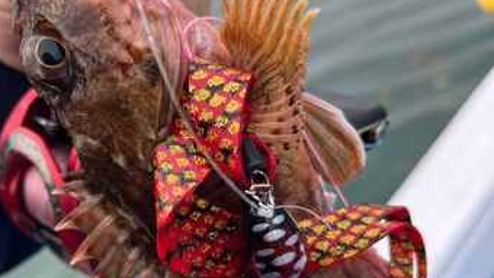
Prompt: Please tell me the depth of the red fishing reel at (37,175) as seen from the camera. Measure in millimetres. Roughly is fine. Reply in plain English.
Response: I'd estimate 220 millimetres.

